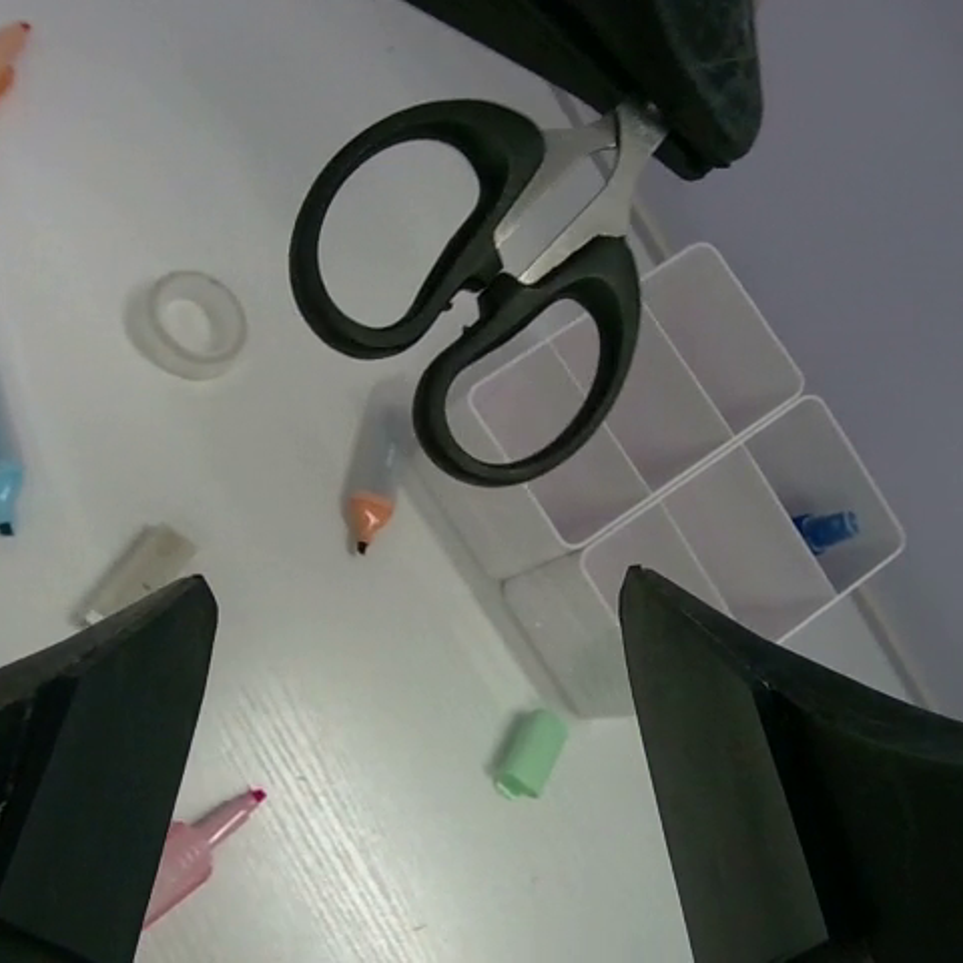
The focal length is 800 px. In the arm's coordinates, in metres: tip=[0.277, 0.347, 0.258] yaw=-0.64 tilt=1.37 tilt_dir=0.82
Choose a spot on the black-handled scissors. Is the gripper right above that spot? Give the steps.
Black-handled scissors: pixel (516, 159)
Spot straight below the gripper: (162, 750)
Error right in the picture ≈ -0.010 m, ignoring height (the point only appears right of the landing spot because of the viewpoint)
Error up in the picture ≈ 0.054 m
Picture right, in the arm's axes = (cos(yaw), sin(yaw)) = (cos(-0.64), sin(-0.64)) = (0.802, -0.597)
Picture up, in the arm's axes = (-sin(yaw), cos(yaw)) = (0.597, 0.802)
Move = error right × picture right + error up × picture up = -0.010 × (0.802, -0.597) + 0.054 × (0.597, 0.802) = (0.024, 0.049) m
Target = tip + move = (0.277, 0.347) + (0.024, 0.049) = (0.301, 0.396) m
Distance to move = √(0.024² + 0.049²) = 0.055 m
Lined up (within 0.02 m)? 0.055 ≥ 0.02, so no
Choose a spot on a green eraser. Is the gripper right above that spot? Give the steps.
Green eraser: pixel (534, 743)
Spot straight below the gripper: (162, 750)
Error right in the picture ≈ 0.176 m
Error up in the picture ≈ 0.014 m
Picture right, in the arm's axes = (cos(yaw), sin(yaw)) = (cos(-0.64), sin(-0.64)) = (0.802, -0.597)
Picture up, in the arm's axes = (-sin(yaw), cos(yaw)) = (0.597, 0.802)
Move = error right × picture right + error up × picture up = 0.176 × (0.802, -0.597) + 0.014 × (0.597, 0.802) = (0.150, -0.094) m
Target = tip + move = (0.277, 0.347) + (0.150, -0.094) = (0.427, 0.253) m
Distance to move = √(0.150² + (-0.094)²) = 0.177 m
Lined up (within 0.02 m)? 0.177 ≥ 0.02, so no
